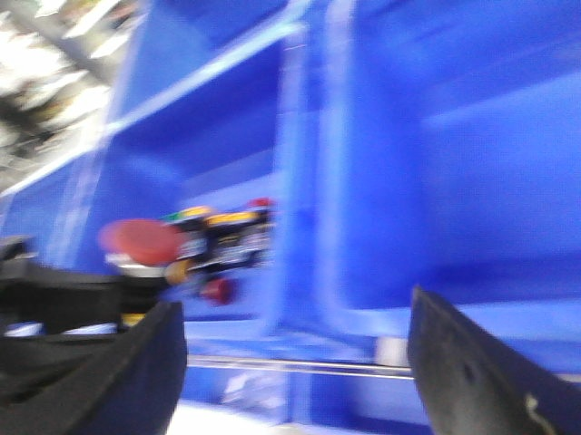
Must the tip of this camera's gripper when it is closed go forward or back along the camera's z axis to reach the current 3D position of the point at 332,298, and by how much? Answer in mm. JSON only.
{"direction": "forward", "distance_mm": 188}

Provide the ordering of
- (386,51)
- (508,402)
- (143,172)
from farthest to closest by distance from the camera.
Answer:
(143,172)
(386,51)
(508,402)

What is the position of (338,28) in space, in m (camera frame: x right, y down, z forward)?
(0.047, -0.165, 0.415)

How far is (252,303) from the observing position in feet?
1.883

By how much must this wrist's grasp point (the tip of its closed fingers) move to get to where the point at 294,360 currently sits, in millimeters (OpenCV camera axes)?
(4, 130, 357)

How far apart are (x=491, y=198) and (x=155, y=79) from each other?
643mm

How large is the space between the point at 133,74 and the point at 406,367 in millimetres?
673

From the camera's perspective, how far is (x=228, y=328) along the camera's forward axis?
369 mm

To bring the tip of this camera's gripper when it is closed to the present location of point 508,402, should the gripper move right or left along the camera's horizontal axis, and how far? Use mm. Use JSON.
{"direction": "right", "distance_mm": 31}

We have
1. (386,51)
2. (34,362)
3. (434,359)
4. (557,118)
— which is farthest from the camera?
(386,51)

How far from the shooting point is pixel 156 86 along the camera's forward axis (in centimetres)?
83.5

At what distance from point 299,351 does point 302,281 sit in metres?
0.098

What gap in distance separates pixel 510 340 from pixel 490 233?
0.542 feet

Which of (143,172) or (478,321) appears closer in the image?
(478,321)

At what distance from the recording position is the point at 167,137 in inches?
26.90

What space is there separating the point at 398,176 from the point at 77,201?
497mm

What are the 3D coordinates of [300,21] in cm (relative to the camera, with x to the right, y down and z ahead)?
(1.3, -19.7, 47.5)

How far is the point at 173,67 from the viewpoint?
0.876 meters

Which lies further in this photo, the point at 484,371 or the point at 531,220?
the point at 531,220

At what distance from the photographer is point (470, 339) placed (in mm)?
87

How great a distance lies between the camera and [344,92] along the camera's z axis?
0.390 m

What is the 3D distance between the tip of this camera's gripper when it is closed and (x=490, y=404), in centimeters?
5.2

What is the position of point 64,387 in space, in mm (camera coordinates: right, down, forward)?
(-38, 30, 76)

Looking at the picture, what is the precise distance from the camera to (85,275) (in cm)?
25.7

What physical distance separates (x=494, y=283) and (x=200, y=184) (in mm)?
497

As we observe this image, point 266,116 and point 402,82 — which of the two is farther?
point 266,116

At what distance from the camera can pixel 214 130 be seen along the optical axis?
25.64 inches
